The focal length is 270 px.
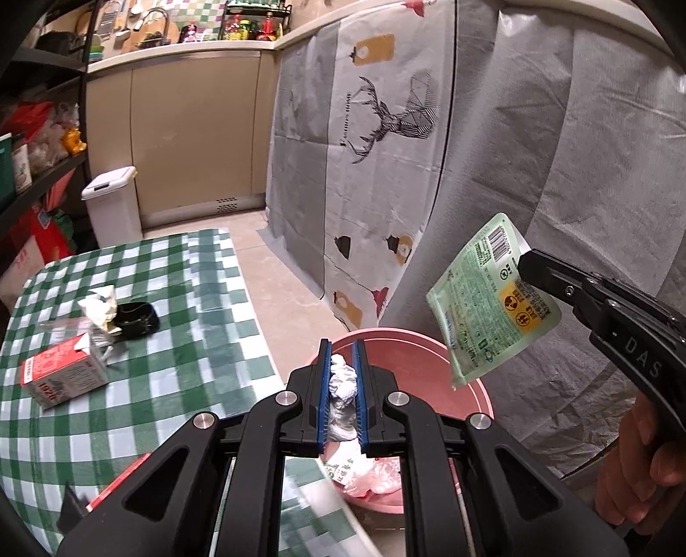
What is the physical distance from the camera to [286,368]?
0.610 m

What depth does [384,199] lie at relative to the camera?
483mm

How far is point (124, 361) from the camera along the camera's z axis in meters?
0.212

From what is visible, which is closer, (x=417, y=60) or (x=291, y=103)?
(x=417, y=60)

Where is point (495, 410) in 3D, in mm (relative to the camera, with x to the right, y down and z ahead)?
(236, 205, 328)

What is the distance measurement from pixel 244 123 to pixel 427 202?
938mm

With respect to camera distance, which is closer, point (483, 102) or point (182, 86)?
point (483, 102)

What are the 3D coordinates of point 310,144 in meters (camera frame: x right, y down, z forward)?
(-0.086, -0.355, 0.643)

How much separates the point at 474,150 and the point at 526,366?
0.944ft

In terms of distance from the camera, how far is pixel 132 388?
19.3cm

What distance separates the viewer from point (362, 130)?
0.466 m

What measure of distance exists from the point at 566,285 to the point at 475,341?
0.091 m

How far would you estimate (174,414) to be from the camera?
0.617 feet

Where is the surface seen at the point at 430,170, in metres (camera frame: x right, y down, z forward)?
(0.138, -0.170, 0.381)

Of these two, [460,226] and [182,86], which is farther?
[182,86]

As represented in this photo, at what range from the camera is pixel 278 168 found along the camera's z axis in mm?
915

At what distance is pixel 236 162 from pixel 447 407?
1.174 metres

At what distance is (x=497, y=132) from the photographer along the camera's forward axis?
0.793 ft

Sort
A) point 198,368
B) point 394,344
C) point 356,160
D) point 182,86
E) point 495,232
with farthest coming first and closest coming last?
point 182,86 > point 356,160 > point 394,344 > point 198,368 > point 495,232

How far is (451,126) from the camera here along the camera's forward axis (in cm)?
32.3

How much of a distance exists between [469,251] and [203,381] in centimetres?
27.0

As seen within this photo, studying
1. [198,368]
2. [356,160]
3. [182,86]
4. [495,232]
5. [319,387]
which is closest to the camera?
[319,387]

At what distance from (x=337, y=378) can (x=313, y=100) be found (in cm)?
69.2
